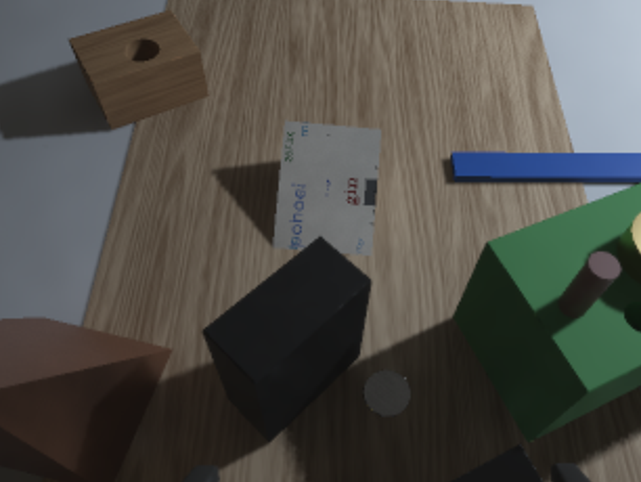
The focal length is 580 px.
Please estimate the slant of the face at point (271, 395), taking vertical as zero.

About 0°.

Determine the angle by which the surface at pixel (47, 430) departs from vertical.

About 0°.

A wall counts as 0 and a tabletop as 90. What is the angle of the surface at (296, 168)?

About 63°.

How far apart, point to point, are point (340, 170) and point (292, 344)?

About 0.152 m.

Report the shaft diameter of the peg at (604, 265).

About 0.012 m.

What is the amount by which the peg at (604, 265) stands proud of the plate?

About 0.033 m.

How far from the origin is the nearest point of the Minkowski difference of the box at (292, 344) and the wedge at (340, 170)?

About 0.044 m.

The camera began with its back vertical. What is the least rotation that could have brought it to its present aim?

About 57°.

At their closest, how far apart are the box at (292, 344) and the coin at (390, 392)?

About 0.012 m.

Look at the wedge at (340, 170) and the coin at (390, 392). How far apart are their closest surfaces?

About 0.071 m.

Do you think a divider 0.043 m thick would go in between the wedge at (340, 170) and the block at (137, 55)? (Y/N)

Y.

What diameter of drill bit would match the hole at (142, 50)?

About 0.021 m.

